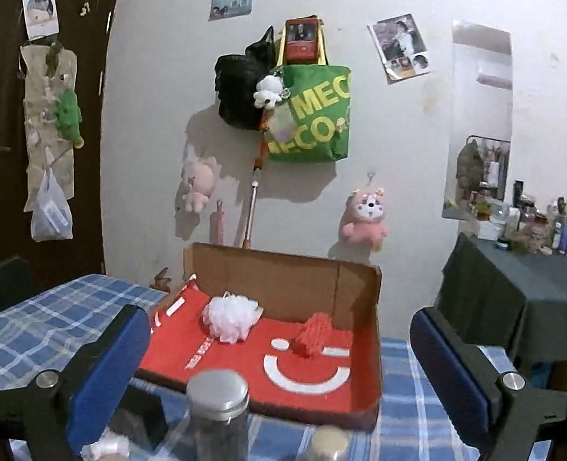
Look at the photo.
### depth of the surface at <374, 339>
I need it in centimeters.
I'd say 48.8 centimeters.

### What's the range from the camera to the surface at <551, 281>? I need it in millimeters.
Close to 768 millimeters.

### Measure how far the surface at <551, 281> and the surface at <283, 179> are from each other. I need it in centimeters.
Somewhere around 112.8 centimeters.

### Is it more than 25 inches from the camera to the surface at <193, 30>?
Yes.

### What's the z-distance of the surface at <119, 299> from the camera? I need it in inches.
I'd say 25.4 inches.

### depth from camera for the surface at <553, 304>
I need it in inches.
The camera is 25.3 inches from the surface at <553, 304>.

